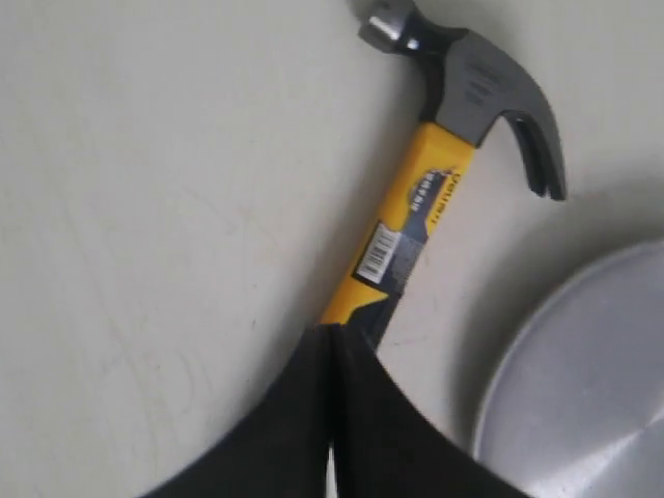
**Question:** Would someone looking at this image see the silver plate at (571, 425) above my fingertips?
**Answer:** No

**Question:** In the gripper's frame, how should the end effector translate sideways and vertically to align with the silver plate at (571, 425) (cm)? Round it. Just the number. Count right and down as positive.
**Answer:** [12, 11]

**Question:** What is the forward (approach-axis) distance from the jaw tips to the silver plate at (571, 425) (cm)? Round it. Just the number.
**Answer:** 10

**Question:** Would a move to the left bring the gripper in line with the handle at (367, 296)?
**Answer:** No

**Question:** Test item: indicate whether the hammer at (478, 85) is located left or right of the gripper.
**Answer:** right

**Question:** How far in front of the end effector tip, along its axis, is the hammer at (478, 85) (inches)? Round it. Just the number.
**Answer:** 4

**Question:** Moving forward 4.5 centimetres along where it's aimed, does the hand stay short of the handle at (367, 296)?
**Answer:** Yes

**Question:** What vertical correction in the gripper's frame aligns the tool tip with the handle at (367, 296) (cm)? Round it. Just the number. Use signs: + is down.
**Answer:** 3

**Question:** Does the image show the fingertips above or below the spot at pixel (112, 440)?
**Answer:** Above

